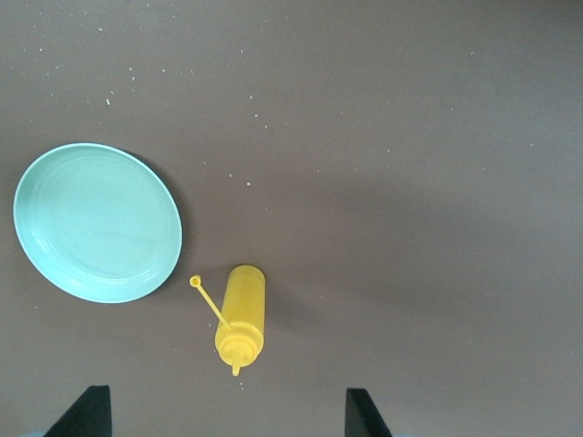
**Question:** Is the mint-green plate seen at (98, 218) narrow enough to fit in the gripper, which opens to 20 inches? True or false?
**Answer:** True.

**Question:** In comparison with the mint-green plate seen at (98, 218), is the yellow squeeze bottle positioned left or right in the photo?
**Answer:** Right.

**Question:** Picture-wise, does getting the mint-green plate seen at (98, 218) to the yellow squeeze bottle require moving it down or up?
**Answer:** Down.

